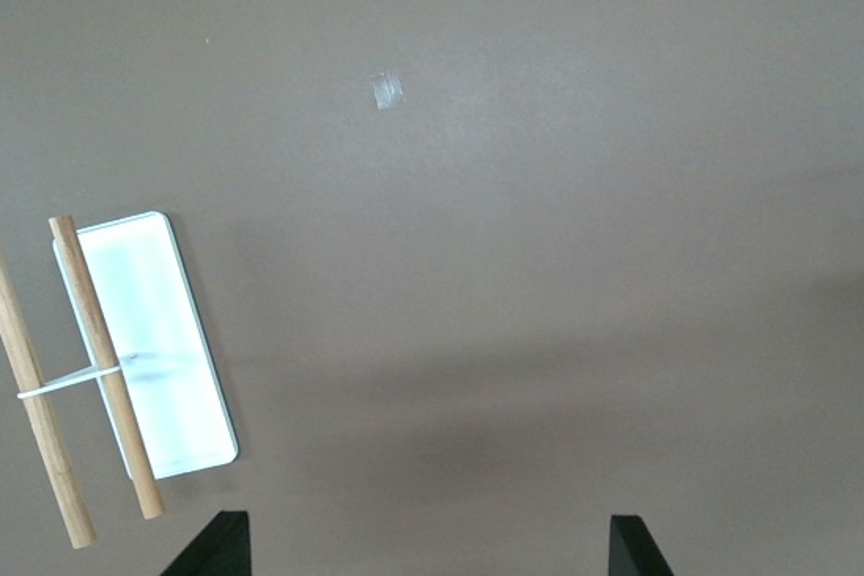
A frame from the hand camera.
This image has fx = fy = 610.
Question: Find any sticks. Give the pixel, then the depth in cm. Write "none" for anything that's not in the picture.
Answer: (24, 383), 43.5 centimeters

